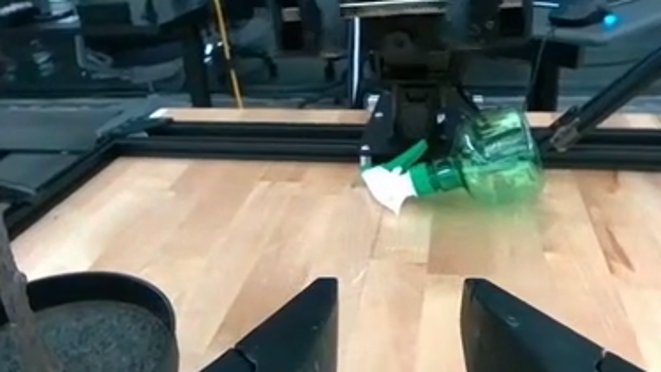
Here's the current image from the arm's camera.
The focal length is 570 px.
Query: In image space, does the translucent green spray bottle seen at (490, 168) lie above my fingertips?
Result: yes
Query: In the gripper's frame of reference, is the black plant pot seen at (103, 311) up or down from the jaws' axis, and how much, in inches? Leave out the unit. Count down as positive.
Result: 3.9
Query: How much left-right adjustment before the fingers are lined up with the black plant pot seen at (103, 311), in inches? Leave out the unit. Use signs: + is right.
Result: -5.4
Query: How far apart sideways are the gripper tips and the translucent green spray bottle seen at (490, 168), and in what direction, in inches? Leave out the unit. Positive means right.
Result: 4.9
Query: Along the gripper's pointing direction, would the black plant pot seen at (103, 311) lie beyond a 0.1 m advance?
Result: yes
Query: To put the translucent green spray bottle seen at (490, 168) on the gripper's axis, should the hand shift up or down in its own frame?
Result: down
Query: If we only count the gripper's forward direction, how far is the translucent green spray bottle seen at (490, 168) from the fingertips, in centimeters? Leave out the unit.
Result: 41.4
